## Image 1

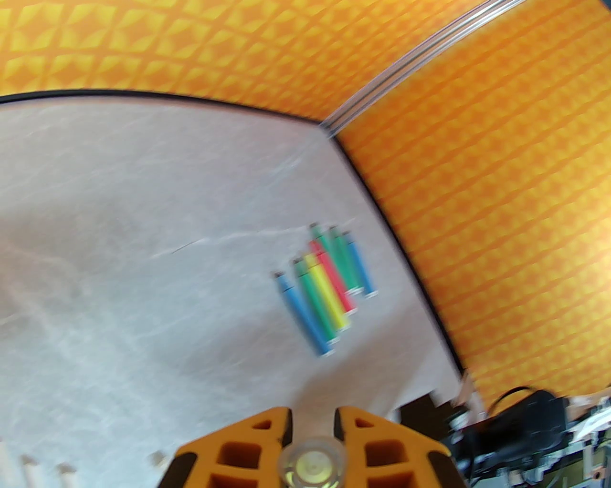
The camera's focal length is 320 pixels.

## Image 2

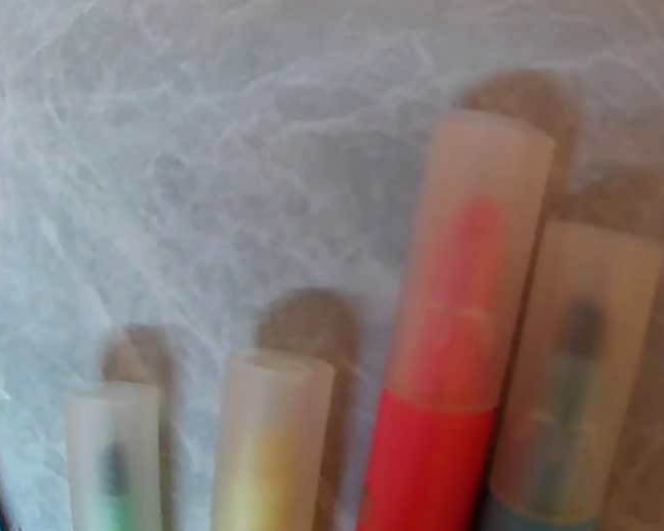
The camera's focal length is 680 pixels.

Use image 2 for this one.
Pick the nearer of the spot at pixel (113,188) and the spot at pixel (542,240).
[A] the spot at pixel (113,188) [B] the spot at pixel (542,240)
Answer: B
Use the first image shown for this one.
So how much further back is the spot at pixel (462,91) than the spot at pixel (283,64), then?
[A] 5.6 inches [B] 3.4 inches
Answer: B
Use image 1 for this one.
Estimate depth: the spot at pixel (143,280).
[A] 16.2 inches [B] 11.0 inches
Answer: B
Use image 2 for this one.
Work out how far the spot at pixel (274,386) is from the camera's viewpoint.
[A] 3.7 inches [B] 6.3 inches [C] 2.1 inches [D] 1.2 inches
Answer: A
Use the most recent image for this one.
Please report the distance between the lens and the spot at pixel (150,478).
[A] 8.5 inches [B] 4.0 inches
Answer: B
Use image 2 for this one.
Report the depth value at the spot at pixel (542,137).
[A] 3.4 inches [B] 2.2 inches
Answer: A
